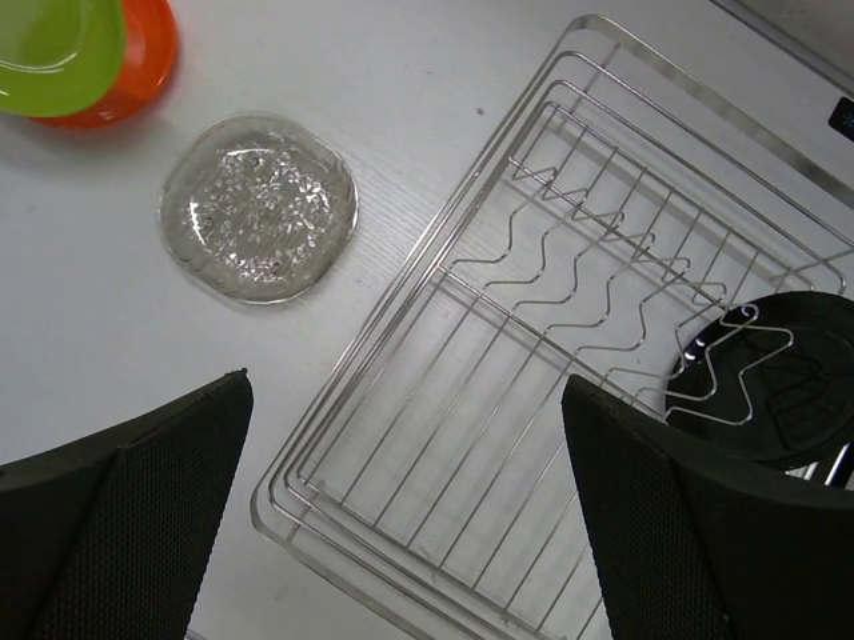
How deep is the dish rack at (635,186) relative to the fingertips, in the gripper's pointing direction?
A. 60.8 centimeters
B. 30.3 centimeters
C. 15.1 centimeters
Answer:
B
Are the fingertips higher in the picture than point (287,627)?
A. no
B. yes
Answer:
B
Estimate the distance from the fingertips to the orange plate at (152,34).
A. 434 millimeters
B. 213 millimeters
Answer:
A
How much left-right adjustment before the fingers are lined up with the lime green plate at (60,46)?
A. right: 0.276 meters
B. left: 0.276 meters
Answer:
B
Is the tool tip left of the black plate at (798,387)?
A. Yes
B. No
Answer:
A
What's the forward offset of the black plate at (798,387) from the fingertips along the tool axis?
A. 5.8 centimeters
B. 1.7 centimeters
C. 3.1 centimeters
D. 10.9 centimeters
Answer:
D
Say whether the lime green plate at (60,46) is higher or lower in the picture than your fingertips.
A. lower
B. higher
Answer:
B
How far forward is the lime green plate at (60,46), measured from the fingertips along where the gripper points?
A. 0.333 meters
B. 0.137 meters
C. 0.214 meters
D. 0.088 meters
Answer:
A
